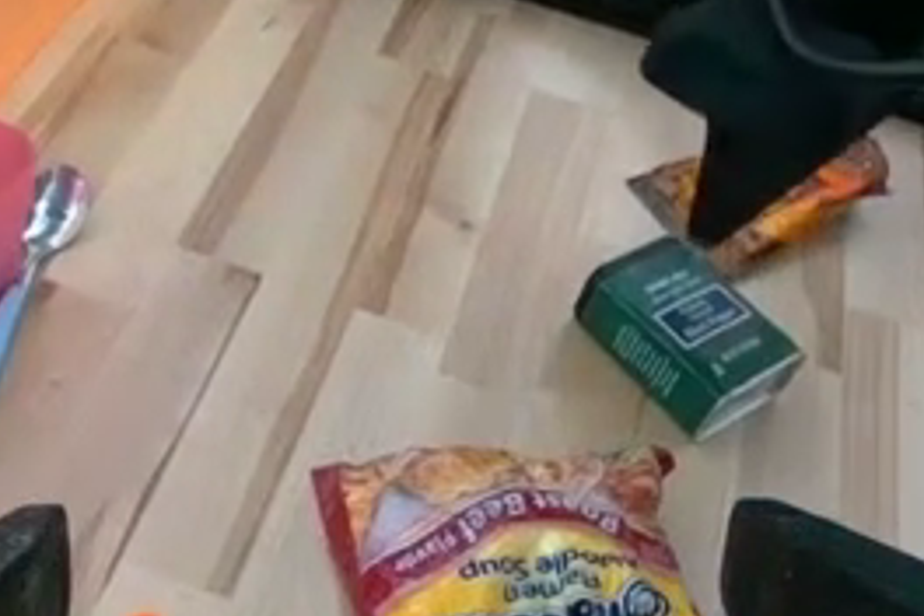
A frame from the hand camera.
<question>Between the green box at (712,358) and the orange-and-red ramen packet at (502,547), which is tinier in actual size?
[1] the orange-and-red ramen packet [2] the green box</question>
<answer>2</answer>
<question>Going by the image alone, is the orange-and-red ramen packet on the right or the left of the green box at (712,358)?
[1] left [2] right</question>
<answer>1</answer>
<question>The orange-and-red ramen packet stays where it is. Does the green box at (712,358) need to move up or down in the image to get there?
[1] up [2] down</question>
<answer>2</answer>
